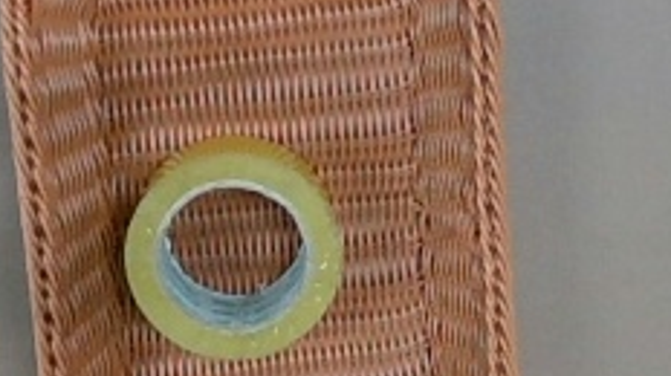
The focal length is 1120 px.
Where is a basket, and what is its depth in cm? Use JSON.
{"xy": [331, 33], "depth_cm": 61.5}
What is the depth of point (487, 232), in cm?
57.4
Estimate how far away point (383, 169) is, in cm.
62.6
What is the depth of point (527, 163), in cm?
63.0
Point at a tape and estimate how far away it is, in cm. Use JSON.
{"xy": [209, 322], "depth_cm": 59.0}
